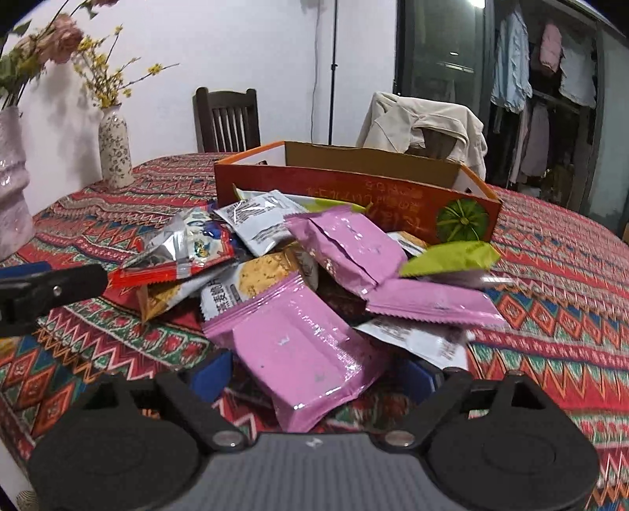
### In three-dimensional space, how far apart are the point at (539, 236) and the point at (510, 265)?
17.7 cm

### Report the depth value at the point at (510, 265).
28.5 cm

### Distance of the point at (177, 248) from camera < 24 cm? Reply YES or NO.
YES

